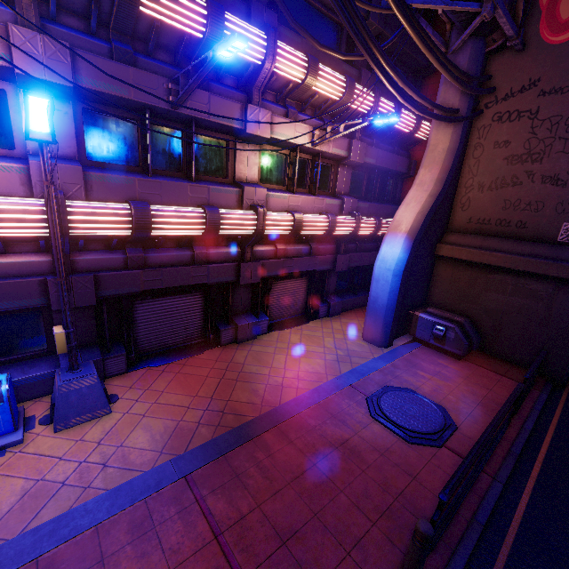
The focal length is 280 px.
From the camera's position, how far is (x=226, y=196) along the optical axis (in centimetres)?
867

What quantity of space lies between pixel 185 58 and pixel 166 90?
1.27 m

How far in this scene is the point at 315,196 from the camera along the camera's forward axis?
11070mm

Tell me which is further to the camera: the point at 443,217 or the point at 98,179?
the point at 443,217

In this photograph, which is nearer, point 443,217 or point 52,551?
point 52,551

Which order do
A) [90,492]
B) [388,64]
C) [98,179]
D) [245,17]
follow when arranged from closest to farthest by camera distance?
[90,492], [98,179], [388,64], [245,17]

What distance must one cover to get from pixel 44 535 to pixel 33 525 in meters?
0.30

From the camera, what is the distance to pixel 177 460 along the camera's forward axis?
5605 mm

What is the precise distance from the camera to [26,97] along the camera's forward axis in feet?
11.7

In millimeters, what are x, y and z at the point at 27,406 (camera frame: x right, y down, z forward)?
(-6011, 2855, 6645)

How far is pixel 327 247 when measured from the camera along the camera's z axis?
12.7 m

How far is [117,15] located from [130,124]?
6.81 ft

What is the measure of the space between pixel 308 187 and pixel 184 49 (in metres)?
5.89

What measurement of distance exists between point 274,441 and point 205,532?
83.3 inches

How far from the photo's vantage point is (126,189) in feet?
22.8

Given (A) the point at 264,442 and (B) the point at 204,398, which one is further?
(B) the point at 204,398

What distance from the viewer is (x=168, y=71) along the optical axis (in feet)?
23.3

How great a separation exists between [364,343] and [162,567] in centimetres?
887

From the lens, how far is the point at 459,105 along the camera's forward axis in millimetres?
9992

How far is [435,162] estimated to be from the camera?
10.6m

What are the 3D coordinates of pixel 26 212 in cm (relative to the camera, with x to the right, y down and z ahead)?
(-502, -139, 553)

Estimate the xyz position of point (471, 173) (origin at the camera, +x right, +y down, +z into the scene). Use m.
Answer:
(7.46, -4.41, 11.34)

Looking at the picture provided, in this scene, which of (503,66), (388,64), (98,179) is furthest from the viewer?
(503,66)
